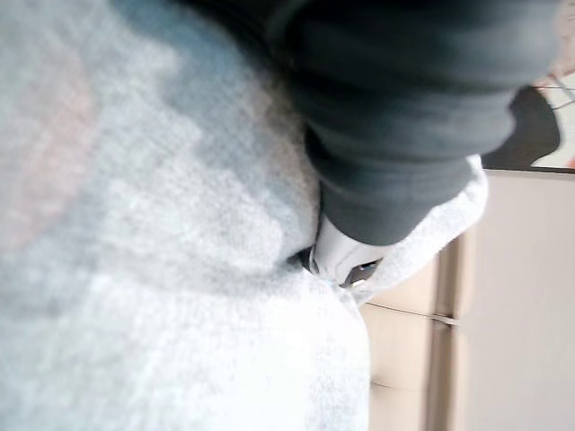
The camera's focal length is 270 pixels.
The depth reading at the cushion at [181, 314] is 66 millimeters.
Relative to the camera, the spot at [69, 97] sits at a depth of 55 millimeters.
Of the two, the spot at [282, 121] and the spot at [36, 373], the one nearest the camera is the spot at [36, 373].
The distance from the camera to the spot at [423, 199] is 63 millimeters.
